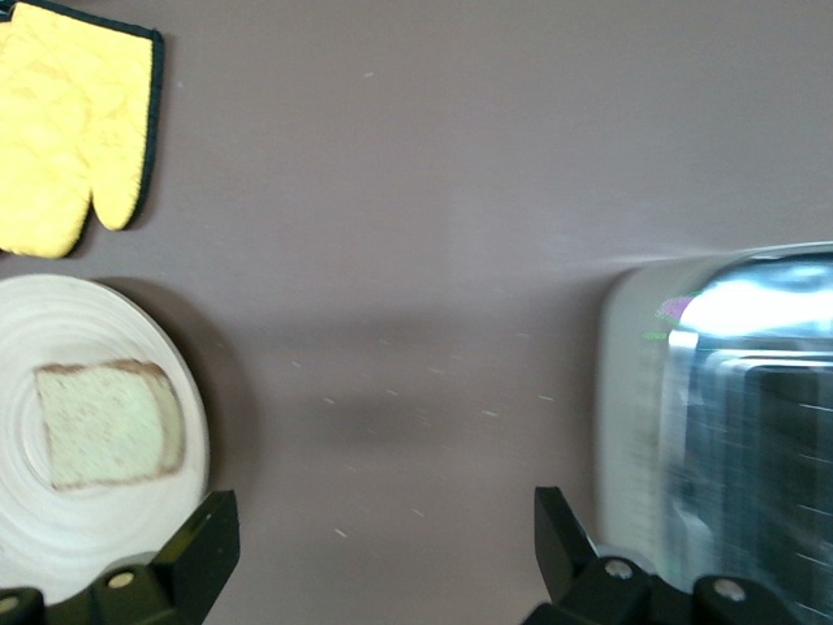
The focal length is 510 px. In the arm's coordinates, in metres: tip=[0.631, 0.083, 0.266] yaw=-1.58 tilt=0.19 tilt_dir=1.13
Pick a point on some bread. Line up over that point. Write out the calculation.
Bread: at (111, 413)
Where the gripper would land: (458, 372)
Gap right in the picture ≈ -0.314 m
Gap up in the picture ≈ -0.036 m
Picture right, in the arm's axes = (cos(yaw), sin(yaw)) = (cos(-1.58), sin(-1.58)) = (-0.009, -1.000)
Picture up, in the arm's axes = (-sin(yaw), cos(yaw)) = (1.000, -0.009)
Move = gap right × picture right + gap up × picture up = -0.314 × (-0.009, -1.000) + (-0.036) × (1.000, -0.009) = (-0.033, 0.314) m
Target = tip + move = (0.631, 0.083) + (-0.033, 0.314) = (0.598, 0.397) m
Length of the move = √((-0.033)² + 0.314²) = 0.316 m
Lined up before moving (within 0.02 m)? 0.316 ≥ 0.02, so no
